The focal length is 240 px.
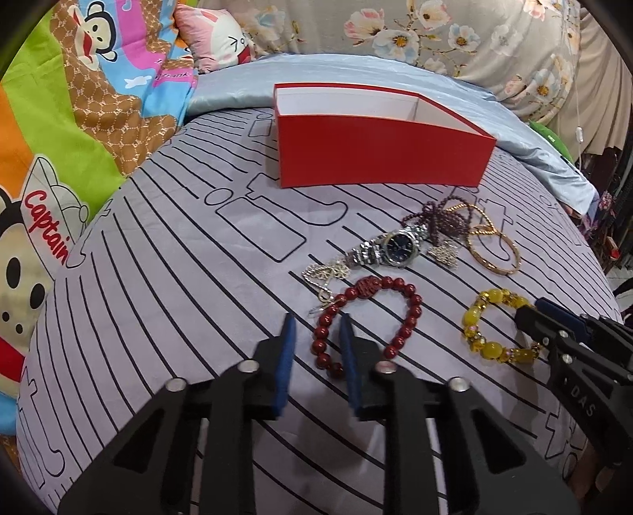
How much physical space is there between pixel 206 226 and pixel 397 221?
150 mm

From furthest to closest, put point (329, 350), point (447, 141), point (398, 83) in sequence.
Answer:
1. point (398, 83)
2. point (447, 141)
3. point (329, 350)

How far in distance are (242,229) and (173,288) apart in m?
0.066

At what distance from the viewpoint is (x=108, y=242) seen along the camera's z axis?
0.158 meters

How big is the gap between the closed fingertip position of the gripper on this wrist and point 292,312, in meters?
0.014

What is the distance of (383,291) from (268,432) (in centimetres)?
10.4

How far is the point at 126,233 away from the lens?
0.165 m

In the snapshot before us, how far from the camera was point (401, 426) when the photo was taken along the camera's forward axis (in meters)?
0.050

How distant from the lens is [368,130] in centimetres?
17.3

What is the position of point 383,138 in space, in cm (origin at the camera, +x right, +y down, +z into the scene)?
(5.6, -9.9, 18.1)

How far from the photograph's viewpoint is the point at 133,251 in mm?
153

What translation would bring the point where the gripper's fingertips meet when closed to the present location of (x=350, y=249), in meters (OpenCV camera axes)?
(0.024, -0.040, 0.035)

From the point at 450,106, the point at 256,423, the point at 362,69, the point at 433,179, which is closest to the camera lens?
the point at 256,423

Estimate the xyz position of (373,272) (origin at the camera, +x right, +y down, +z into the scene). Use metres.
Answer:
(0.037, 0.010, 0.155)

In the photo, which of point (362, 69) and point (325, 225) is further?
point (362, 69)

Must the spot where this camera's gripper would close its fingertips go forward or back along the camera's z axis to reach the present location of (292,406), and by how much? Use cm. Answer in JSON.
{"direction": "back", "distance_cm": 3.0}

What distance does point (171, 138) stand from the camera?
0.991 feet

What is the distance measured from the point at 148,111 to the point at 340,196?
0.412 m

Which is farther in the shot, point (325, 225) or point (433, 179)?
point (433, 179)

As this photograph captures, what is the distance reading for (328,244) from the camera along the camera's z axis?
167 millimetres

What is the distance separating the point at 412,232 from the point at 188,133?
1.153ft

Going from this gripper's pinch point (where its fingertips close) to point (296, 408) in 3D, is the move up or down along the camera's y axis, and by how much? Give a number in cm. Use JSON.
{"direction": "down", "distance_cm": 3.7}

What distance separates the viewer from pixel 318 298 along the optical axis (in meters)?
0.140

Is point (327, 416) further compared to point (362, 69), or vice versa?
point (362, 69)

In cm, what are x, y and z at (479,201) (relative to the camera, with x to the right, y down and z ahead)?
(17.7, -6.0, 21.6)

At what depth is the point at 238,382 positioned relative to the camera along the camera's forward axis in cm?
6.7

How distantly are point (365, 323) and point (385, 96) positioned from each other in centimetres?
34.7
